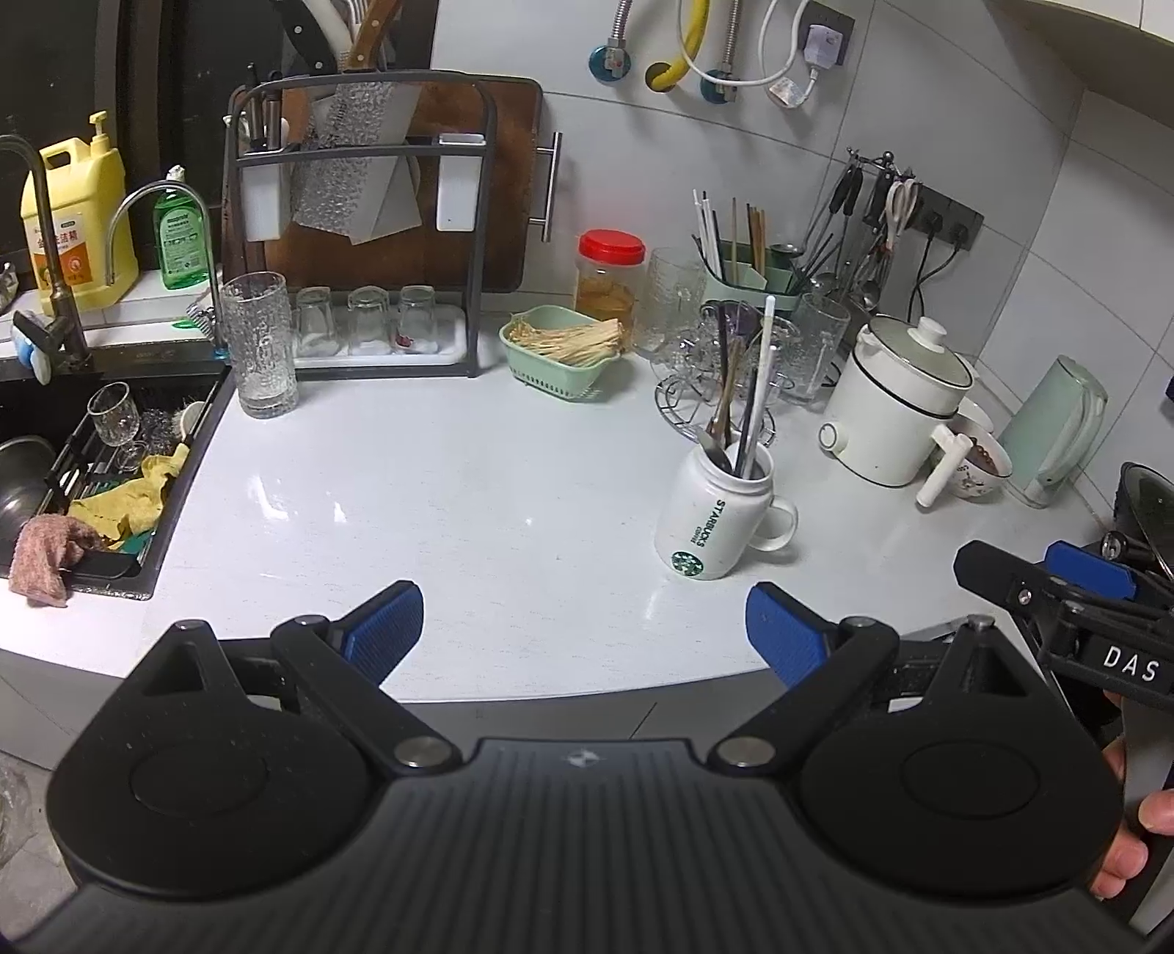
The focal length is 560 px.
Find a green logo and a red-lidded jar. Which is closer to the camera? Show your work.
Green logo: at (687, 564), depth ~ 51.0 cm
Red-lidded jar: at (609, 263), depth ~ 70.8 cm
Compare the depths: 51.0 < 70.8
Closer: green logo
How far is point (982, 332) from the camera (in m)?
1.029
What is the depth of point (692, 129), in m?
0.677
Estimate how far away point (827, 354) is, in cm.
70.2
